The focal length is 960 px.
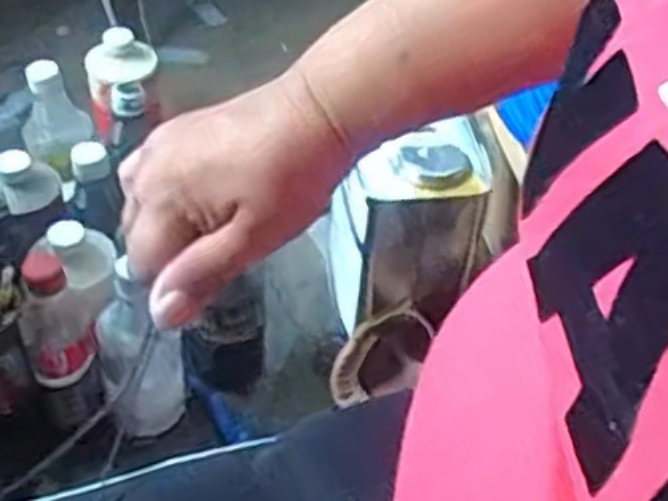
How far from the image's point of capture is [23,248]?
0.84 metres

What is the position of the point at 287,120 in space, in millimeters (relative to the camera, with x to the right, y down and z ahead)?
(-19, -53, 394)

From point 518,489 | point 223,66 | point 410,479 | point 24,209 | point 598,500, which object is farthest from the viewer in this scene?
point 223,66

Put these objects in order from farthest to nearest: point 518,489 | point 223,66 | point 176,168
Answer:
point 223,66 > point 176,168 > point 518,489

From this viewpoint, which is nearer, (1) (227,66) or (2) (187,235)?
(2) (187,235)

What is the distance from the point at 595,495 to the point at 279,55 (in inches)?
45.87

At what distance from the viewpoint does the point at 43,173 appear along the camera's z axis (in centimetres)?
86.9

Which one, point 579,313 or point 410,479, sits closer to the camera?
point 579,313

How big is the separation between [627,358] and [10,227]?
2.325ft

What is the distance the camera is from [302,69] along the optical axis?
40.8 cm

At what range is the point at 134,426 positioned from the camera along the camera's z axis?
0.82 m

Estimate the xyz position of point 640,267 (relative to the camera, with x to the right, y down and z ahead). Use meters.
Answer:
(0.055, 0.003, 0.169)

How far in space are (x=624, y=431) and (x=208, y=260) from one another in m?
0.24

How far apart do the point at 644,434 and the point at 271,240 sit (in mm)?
248

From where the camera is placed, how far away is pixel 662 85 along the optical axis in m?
0.17

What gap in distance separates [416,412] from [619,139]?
127mm

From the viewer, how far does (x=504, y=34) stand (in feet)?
1.26

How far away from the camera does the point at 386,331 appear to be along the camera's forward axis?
2.800 ft

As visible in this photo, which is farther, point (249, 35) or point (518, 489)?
point (249, 35)

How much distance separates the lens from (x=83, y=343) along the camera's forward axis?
2.537 ft

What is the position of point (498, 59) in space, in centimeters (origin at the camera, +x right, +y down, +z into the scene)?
(6.7, -7.7, 38.7)

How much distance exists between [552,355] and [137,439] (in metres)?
0.69

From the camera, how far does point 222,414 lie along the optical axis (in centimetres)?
85.4
